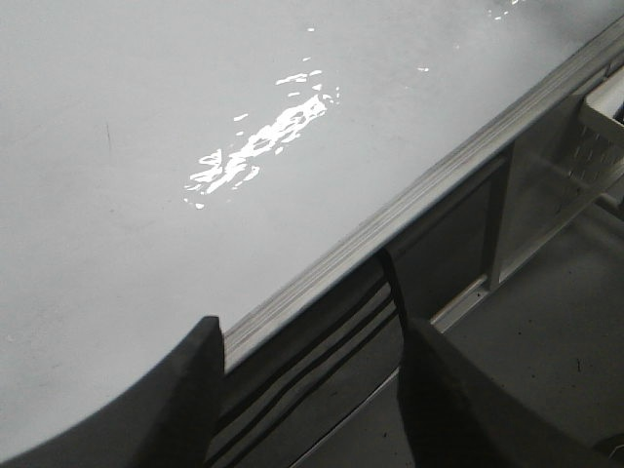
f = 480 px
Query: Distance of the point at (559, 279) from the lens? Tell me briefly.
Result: That's 1.095 meters.
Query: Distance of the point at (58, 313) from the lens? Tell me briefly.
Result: That's 0.250 meters.
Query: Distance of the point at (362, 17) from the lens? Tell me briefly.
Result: That's 0.284 meters.
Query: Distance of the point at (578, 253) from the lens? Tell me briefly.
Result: That's 1.123 meters.
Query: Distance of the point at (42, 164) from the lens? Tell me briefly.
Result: That's 0.238 meters.
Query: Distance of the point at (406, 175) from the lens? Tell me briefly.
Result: That's 0.304 meters.
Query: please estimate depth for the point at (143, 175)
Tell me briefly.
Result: Looks like 0.255 meters.
